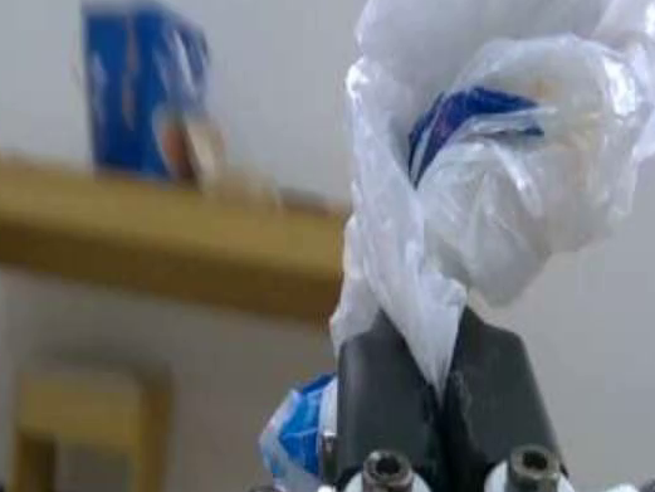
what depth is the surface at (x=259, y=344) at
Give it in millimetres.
1895 millimetres
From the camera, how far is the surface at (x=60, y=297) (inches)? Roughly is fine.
78 inches
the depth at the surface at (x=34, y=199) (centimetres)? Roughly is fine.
147 centimetres
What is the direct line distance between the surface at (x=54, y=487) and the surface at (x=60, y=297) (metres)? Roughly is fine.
0.45 metres
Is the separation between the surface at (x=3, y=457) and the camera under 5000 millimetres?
yep
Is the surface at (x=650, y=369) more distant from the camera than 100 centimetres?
yep
